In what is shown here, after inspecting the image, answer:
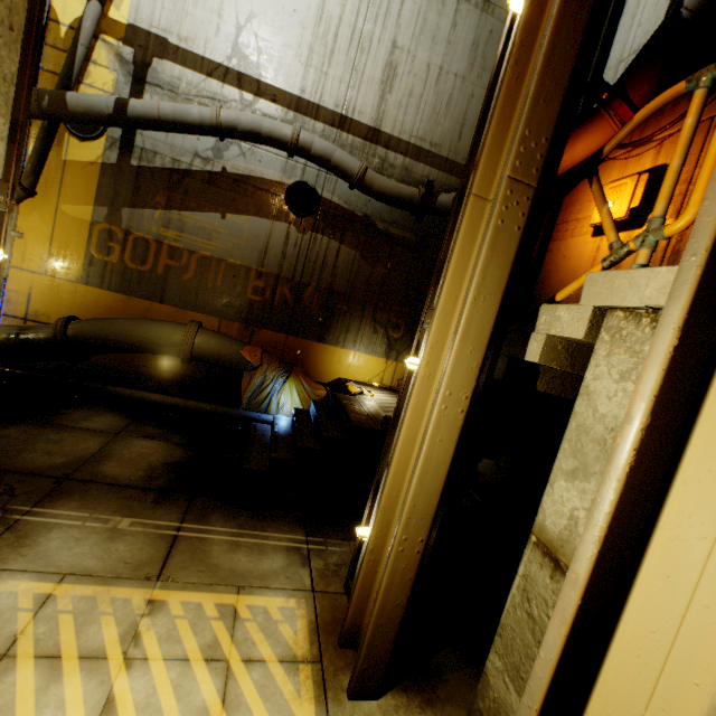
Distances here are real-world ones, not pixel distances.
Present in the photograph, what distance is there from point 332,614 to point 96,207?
905cm

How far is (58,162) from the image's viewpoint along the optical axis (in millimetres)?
7535

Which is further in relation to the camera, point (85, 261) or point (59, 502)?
point (85, 261)

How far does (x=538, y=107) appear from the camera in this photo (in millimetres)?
2307

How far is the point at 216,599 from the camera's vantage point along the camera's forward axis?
10.9ft

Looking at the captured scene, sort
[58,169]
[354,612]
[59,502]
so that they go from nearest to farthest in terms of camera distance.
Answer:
[354,612] < [59,502] < [58,169]

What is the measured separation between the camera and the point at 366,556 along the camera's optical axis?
3088 mm

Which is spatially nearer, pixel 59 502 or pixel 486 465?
pixel 59 502

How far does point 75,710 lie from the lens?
2268mm

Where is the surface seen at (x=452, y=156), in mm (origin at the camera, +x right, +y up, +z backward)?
(2449, 5231, -9273)

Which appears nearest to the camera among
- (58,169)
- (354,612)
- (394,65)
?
(354,612)

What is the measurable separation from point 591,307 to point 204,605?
4.04 m

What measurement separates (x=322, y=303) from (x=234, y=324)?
2.25 meters

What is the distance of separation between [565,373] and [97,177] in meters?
9.62

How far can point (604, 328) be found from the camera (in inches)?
94.8

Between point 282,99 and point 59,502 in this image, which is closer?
point 59,502

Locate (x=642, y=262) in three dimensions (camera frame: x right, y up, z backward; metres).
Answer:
(1.88, 0.63, -2.37)

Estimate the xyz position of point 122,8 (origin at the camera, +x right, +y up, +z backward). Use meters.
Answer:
(-4.82, 7.16, -7.33)

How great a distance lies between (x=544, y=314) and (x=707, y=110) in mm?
3586

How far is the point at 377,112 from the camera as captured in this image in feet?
28.6

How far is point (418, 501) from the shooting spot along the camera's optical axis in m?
2.61

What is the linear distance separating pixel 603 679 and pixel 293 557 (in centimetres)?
350

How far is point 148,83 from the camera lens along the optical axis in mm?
7633
